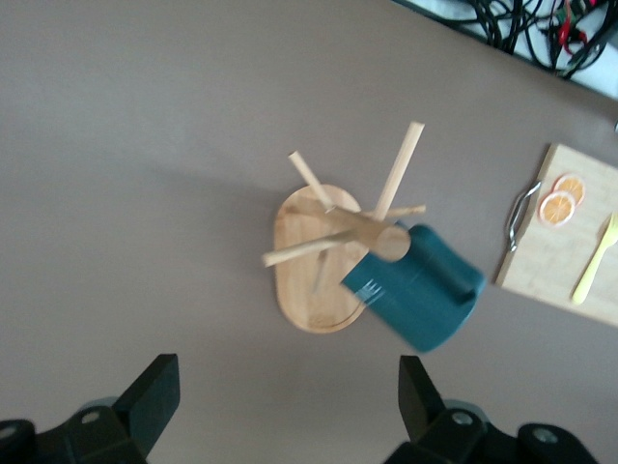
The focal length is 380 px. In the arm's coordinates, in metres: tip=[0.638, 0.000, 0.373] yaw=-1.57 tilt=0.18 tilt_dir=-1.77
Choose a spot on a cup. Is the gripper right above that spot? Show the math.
Cup: at (422, 291)
Going straight down, the gripper lands at: (258, 248)
Gap right in the image ≈ 0.121 m
Gap up in the image ≈ -0.001 m
Image right, in the arm's axes = (cos(yaw), sin(yaw)) = (cos(-1.57), sin(-1.57)) = (0.001, -1.000)
Image up, in the arm's axes = (-sin(yaw), cos(yaw)) = (1.000, 0.001)
Move = gap right × image right + gap up × image up = 0.121 × (0.001, -1.000) + (-0.001) × (1.000, 0.001) = (-0.001, -0.121) m
Goal = tip + move = (0.638, 0.000) + (-0.001, -0.121) = (0.637, -0.121) m
Distance to move = √((-0.001)² + (-0.121)²) = 0.121 m
Lined up (within 0.02 m)? 0.121 ≥ 0.02, so no
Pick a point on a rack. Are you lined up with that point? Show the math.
Rack: at (307, 291)
Going straight down, the gripper lands at: (258, 248)
Gap right in the image ≈ 0.068 m
Gap up in the image ≈ -0.065 m
Image right, in the arm's axes = (cos(yaw), sin(yaw)) = (cos(-1.57), sin(-1.57)) = (0.001, -1.000)
Image up, in the arm's axes = (-sin(yaw), cos(yaw)) = (1.000, 0.001)
Move = gap right × image right + gap up × image up = 0.068 × (0.001, -1.000) + (-0.065) × (1.000, 0.001) = (-0.065, -0.068) m
Goal = tip + move = (0.638, 0.000) + (-0.065, -0.068) = (0.573, -0.068) m
Distance to move = √((-0.065)² + (-0.068)²) = 0.094 m
Lined up (within 0.02 m)? 0.094 ≥ 0.02, so no
